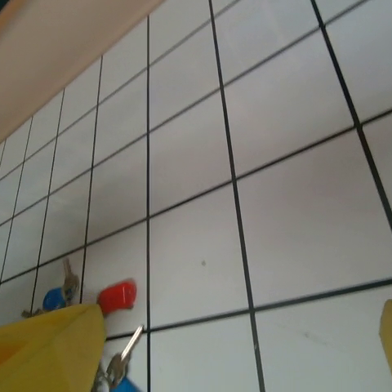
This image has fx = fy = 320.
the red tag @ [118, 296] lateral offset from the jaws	10.4 centimeters left.
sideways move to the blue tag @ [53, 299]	20.0 centimeters left.
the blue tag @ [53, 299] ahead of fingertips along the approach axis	19.5 centimeters.
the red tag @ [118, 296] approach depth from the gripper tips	14.7 centimeters.
